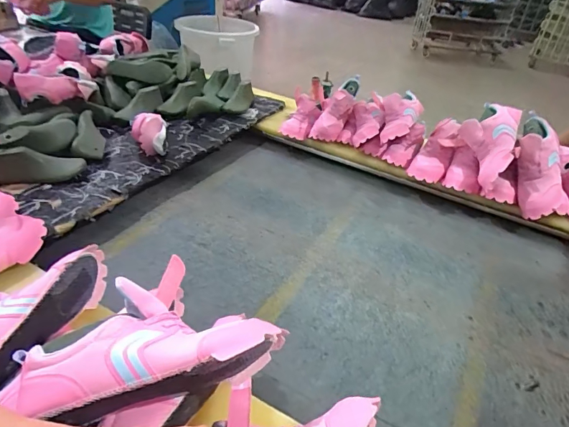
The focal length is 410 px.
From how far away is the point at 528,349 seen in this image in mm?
724

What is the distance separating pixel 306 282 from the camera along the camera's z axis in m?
0.809

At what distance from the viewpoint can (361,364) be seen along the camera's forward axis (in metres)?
0.661

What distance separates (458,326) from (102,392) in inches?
23.95

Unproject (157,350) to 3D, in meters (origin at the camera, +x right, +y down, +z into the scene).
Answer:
(-0.126, 0.137, 0.408)

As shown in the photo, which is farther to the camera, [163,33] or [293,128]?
[163,33]

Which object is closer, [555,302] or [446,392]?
[446,392]

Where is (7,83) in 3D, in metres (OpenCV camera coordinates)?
(-0.806, -0.378, 1.224)

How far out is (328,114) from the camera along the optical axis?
1198 mm

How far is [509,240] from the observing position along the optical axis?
100.0 centimetres

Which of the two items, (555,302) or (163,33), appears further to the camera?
(163,33)

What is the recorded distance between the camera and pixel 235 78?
4.614 ft

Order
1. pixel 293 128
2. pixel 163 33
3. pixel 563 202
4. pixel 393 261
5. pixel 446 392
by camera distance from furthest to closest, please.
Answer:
1. pixel 163 33
2. pixel 293 128
3. pixel 563 202
4. pixel 393 261
5. pixel 446 392

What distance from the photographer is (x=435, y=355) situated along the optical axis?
68.4 centimetres

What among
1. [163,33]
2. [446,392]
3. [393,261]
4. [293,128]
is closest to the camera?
[446,392]

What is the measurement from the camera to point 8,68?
1203 mm

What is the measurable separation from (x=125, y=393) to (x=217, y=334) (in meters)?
0.103

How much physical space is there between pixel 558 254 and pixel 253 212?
2.427ft

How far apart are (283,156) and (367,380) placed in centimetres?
76.1

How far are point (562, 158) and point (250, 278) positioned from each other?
878mm

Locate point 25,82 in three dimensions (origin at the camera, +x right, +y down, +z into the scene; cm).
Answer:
(-62.5, -31.7, 101.5)

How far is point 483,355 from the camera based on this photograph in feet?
2.312

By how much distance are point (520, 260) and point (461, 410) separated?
47.2 centimetres
